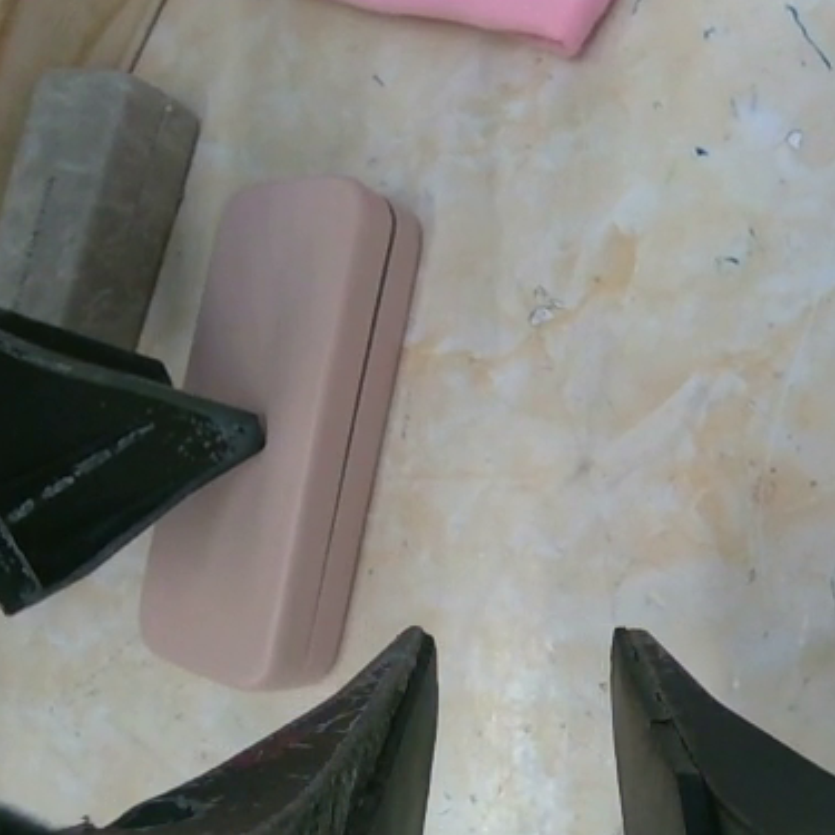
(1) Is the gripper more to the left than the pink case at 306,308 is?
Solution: no
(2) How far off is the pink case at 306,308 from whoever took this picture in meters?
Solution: 0.267 m
